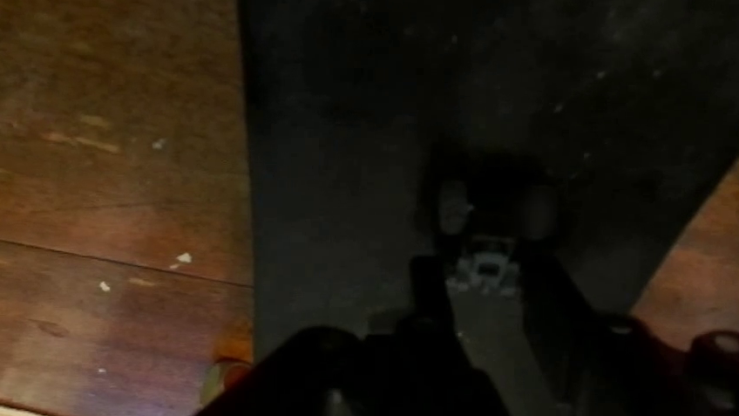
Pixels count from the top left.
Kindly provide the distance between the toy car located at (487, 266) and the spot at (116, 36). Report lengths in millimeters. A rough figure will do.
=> The direct distance between the toy car located at (487, 266) and the spot at (116, 36) works out to 102 mm.
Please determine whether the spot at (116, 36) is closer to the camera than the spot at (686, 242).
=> yes
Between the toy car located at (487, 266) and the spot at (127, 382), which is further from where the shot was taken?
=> As for the spot at (127, 382) and the toy car located at (487, 266), the farther away is the spot at (127, 382).
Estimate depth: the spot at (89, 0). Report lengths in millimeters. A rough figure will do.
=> The z-distance from the camera to the spot at (89, 0) is 137 mm.
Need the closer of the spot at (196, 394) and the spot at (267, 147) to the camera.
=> When the spot at (196, 394) and the spot at (267, 147) are compared by distance to the camera, the closer is the spot at (267, 147).
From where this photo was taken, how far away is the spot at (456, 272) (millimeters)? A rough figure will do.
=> The distance between the lens and the spot at (456, 272) is 162 mm.
